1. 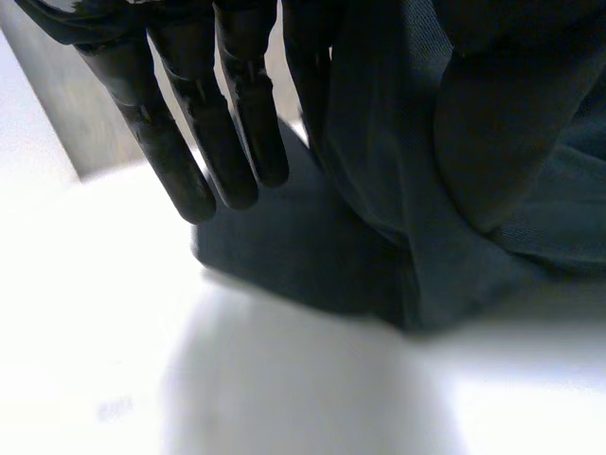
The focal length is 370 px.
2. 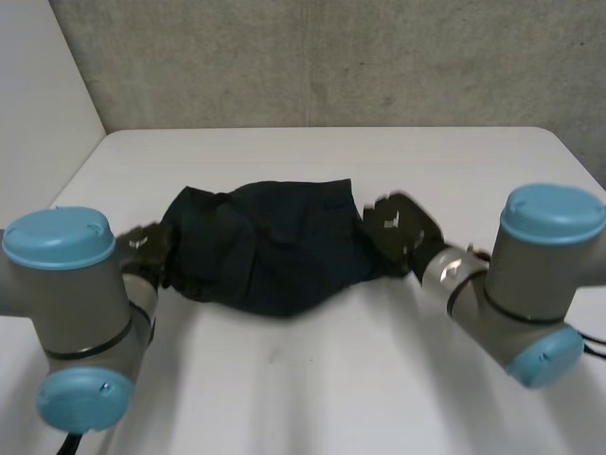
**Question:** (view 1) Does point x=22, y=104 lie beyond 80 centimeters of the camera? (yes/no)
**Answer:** No.

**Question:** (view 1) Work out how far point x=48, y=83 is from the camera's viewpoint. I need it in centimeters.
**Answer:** 59.9 centimeters.

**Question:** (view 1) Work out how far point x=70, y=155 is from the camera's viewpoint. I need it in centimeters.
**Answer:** 64.8 centimeters.

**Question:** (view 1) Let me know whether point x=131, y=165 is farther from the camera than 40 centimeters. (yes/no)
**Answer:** Yes.

